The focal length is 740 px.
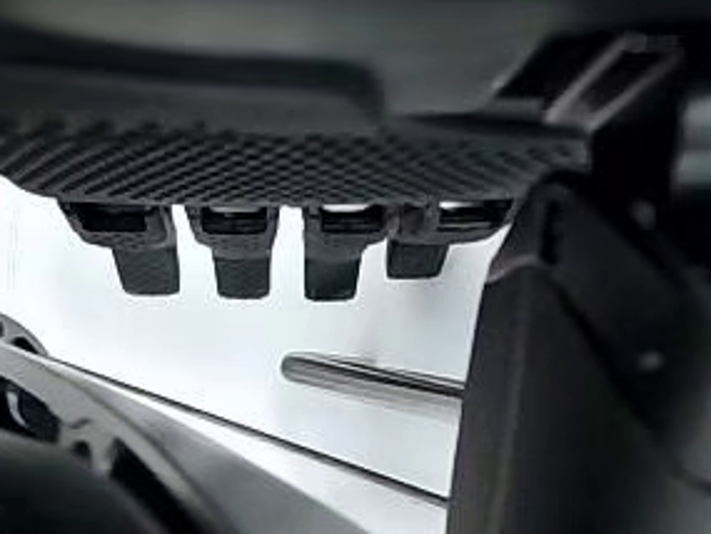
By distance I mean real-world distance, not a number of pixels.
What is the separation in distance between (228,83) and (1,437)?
0.034 metres

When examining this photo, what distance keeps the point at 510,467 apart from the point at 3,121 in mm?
54

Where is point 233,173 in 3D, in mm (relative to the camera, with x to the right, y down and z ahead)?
(-13, -10, 86)

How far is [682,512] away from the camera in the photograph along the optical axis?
52mm

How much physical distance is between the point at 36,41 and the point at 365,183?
4.2cm

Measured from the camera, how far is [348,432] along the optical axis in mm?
226

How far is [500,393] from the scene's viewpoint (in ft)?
0.233

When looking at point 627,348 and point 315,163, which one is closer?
point 627,348

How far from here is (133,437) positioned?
6.3 centimetres

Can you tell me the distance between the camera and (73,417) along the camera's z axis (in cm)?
6.9

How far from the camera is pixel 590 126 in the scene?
67 mm

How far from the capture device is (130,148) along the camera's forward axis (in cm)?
7.9

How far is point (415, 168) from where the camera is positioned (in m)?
0.080

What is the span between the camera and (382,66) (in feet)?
0.186

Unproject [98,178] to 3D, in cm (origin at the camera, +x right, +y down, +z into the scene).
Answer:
(-3.0, -1.0, 9.1)

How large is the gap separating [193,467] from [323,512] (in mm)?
12

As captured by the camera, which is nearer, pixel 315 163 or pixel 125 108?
pixel 125 108

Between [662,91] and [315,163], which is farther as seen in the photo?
[315,163]

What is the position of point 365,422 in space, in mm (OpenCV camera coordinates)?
(4, 46, 220)

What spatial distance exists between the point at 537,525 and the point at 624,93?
0.116ft
